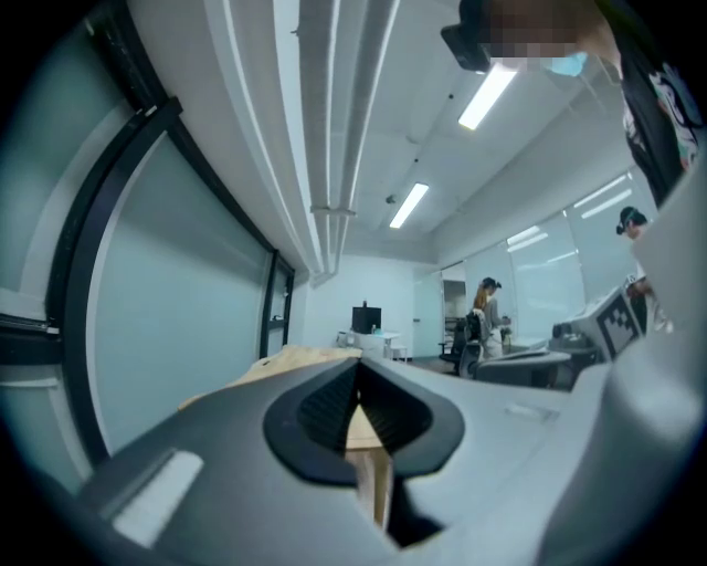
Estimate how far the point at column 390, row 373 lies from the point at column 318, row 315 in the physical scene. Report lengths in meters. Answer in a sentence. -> As the crow flies, the point at column 318, row 315 to the point at column 390, row 373 is 3.92 meters.
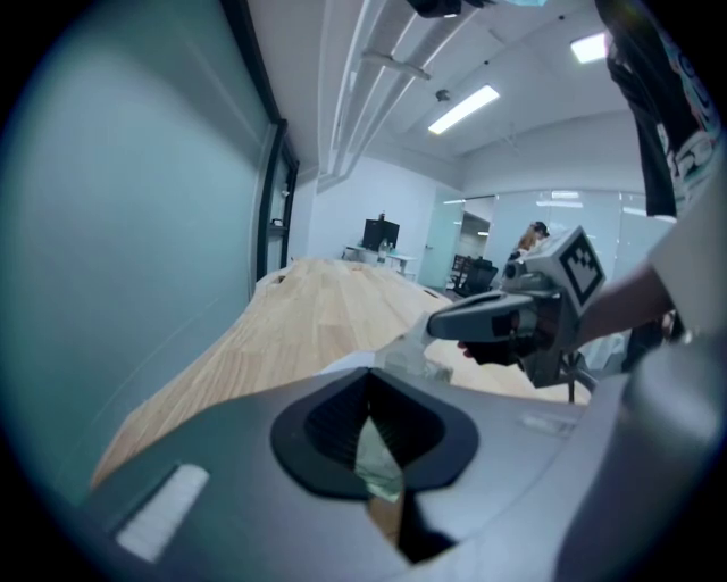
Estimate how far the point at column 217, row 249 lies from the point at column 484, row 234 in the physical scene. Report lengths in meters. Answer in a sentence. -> As the crow flies, the point at column 484, row 234 to the point at column 217, row 249 is 4.76 meters.
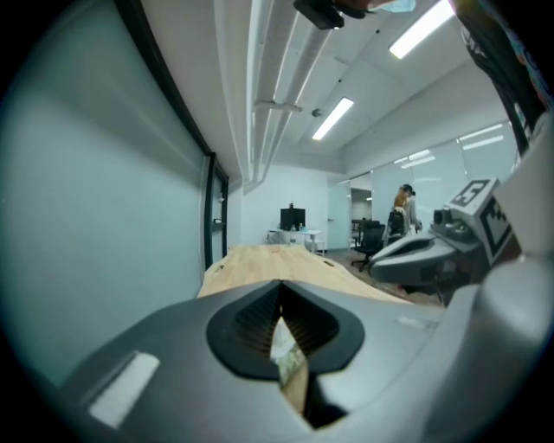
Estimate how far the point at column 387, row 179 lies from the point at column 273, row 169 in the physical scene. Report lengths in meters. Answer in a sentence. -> As the crow flies, the point at column 273, row 169 to the point at column 387, row 179 is 3.09 meters.
